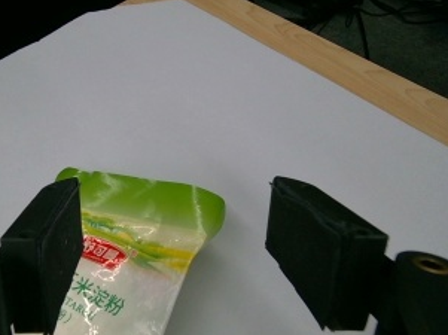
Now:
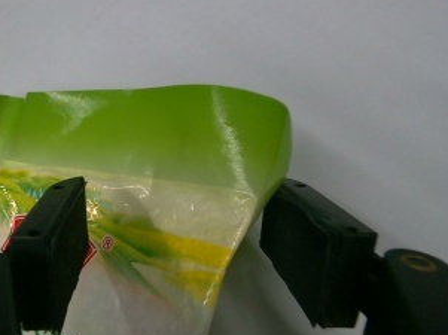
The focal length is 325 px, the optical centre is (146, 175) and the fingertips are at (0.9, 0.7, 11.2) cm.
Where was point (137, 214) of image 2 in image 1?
[151, 240]
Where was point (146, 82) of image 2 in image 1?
[157, 172]
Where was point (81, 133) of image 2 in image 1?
[121, 197]
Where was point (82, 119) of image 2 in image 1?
[122, 190]
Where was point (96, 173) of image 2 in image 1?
[130, 218]
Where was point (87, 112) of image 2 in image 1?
[125, 187]
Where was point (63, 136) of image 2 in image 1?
[110, 197]
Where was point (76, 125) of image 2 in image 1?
[118, 192]
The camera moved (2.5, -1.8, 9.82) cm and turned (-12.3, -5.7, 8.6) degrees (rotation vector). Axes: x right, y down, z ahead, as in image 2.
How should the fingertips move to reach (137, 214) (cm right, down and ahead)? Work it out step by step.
Same point in image 1: (151, 240)
Lens distortion: small
Without the rotation = (151, 240) rotated by (12.3, 5.7, -8.6) degrees = (187, 166)
Shift in x = 187 − 137 = 50 px
Pixels from centre = 187 − 146 = 41 px
Depth = (focal length × move right − pixels from centre × move ahead) ÷ shift = (325 × 2.5 − 41 × 9.82) ÷ 50 = (812.5 − 402.62) ÷ 50 = 409.88 ÷ 50 = 8.2 cm
Right of the camera = (x − centre x) × depth ÷ focal length = (137 − 146) × 8.2 ÷ 325 = -0.2 cm
Down from the camera = (y − centre y) × depth ÷ focal length = (214 − 175) × 8.2 ÷ 325 = 1.0 cm
Offset = (right, down, depth) − fingertips = (-0.2, 1.0, 8.2) − (0.9, 0.7, 11.2) = (-1.1, 0.3, -3.0) cm
Between the fingers? maybe
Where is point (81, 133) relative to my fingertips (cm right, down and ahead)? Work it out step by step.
Same point in image 1: (121, 197)
Lens distortion: small
Without the rotation = (121, 197) rotated by (12.3, 5.7, -8.6) degrees = (152, 128)
Shift in x = 152 − 81 = 71 px
Pixels from centre = 152 − 146 = 6 px
Depth = (focal length × move right − pixels from centre × move ahead) ÷ shift = (325 × 2.5 − 6 × 9.82) ÷ 71 = (812.5 − 58.92) ÷ 71 = 753.58 ÷ 71 = 10.6 cm
Right of the camera = (x − centre x) × depth ÷ focal length = (81 − 146) × 10.6 ÷ 325 = -2.1 cm
Down from the camera = (y − centre y) × depth ÷ focal length = (133 − 175) × 10.6 ÷ 325 = -1.4 cm
Offset = (right, down, depth) − fingertips = (-2.1, -1.4, 10.6) − (0.9, 0.7, 11.2) = (-3.0, -2.1, -0.6) cm
Between the fingers? no
